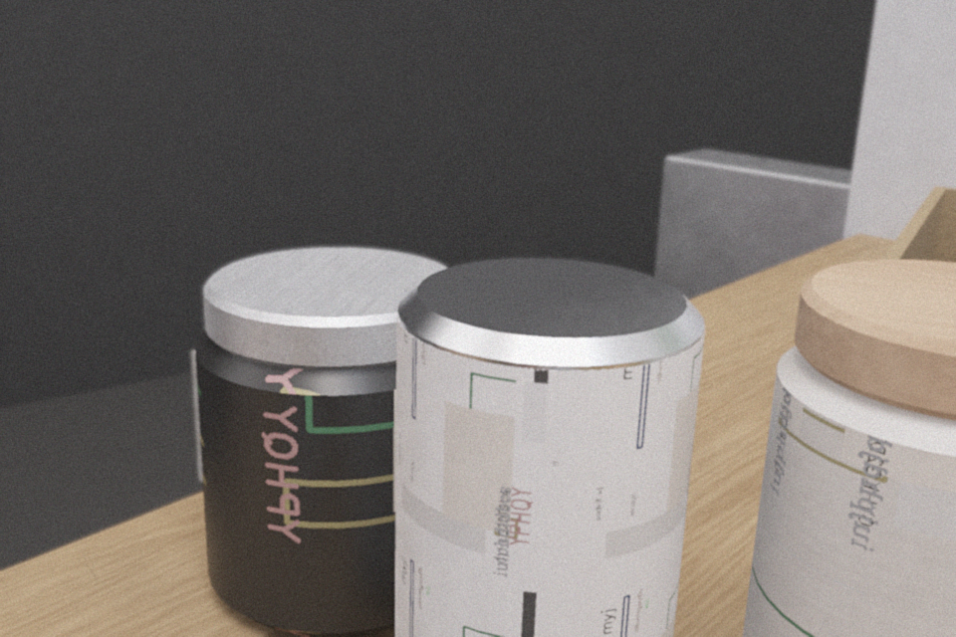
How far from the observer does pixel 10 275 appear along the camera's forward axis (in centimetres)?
223.5

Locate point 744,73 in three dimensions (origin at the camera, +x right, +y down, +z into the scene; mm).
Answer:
(840, -774, 3342)

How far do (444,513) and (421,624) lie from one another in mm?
31

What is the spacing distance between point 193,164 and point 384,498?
222.7 cm

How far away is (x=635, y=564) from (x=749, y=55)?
10.953 feet

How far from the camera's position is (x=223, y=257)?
8.205 ft

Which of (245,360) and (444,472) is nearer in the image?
(444,472)

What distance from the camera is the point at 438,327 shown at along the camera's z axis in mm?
210

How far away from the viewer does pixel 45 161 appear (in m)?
2.212

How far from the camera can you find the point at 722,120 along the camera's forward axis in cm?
334.5

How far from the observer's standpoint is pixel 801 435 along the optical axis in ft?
0.710

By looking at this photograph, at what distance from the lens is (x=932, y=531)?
7.82 inches

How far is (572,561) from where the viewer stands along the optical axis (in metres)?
0.212

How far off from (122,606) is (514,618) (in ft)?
0.523

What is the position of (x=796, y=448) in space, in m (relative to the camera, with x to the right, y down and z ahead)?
(0.066, 0.027, 0.218)

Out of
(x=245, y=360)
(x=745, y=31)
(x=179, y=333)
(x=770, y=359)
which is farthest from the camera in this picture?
(x=745, y=31)

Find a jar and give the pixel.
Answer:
[304, 436]

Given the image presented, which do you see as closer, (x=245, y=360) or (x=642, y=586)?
(x=642, y=586)
